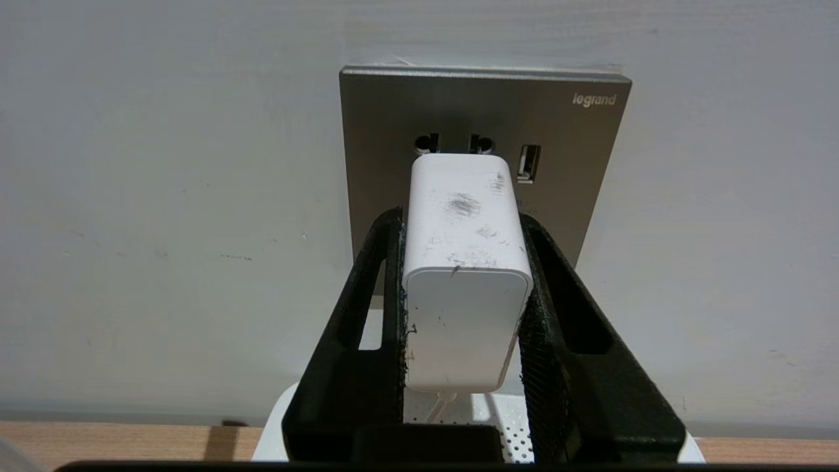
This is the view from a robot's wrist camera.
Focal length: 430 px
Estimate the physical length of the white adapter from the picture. 2.7 inches end to end.
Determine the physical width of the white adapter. roughly 1.1 inches
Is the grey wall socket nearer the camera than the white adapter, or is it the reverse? The white adapter, by the look of it.
